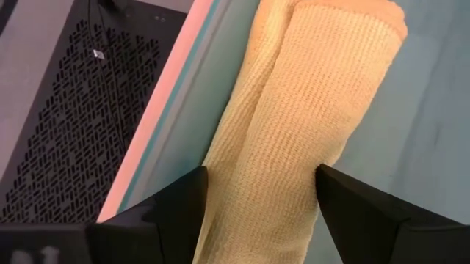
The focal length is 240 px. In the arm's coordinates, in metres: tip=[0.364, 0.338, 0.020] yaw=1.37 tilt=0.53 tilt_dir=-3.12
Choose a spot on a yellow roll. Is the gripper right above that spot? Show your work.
Yellow roll: pixel (294, 147)
Where the gripper would land: (258, 176)
Error right in the image: about 0.015 m
Error up in the image: about 0.012 m
Image right, in the arm's axes = (cos(yaw), sin(yaw)) = (cos(1.37), sin(1.37)) = (0.199, 0.980)
Image up, in the arm's axes = (-sin(yaw), cos(yaw)) = (-0.980, 0.199)
Move = error right * image right + error up * image up = 0.015 * (0.199, 0.980) + 0.012 * (-0.980, 0.199) = (-0.009, 0.017) m
Target = tip + move = (0.364, 0.338) + (-0.009, 0.017) = (0.355, 0.355) m
Length of the move = sqrt((-0.009)^2 + 0.017^2) = 0.019 m
Lined up (within 0.02 m)? 0.019 < 0.02, so yes
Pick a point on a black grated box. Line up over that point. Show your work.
Black grated box: pixel (73, 116)
Where the gripper would land: (258, 176)
Error right in the image: about -0.314 m
Error up in the image: about 0.096 m
Image right, in the arm's axes = (cos(yaw), sin(yaw)) = (cos(1.37), sin(1.37)) = (0.199, 0.980)
Image up, in the arm's axes = (-sin(yaw), cos(yaw)) = (-0.980, 0.199)
Move = error right * image right + error up * image up = -0.314 * (0.199, 0.980) + 0.096 * (-0.980, 0.199) = (-0.157, -0.289) m
Target = tip + move = (0.364, 0.338) + (-0.157, -0.289) = (0.207, 0.049) m
Length of the move = sqrt((-0.157)^2 + (-0.289)^2) = 0.329 m
Lined up before the move (within 0.02 m)? 0.329 >= 0.02, so no
